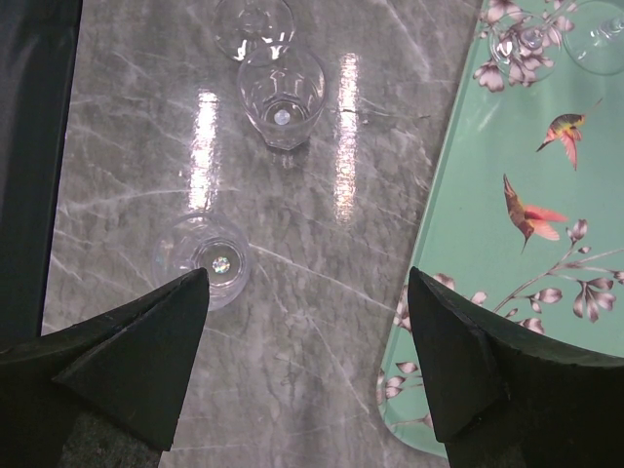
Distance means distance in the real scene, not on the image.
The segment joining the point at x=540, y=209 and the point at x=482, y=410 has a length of 308 mm.
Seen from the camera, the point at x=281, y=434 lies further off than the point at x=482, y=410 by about 227 mm.
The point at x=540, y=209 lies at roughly 336 mm from the camera.
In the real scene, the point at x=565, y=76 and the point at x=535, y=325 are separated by 230 mm, point to point.
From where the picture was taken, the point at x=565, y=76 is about 352 mm away.
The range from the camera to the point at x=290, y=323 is 316 mm.
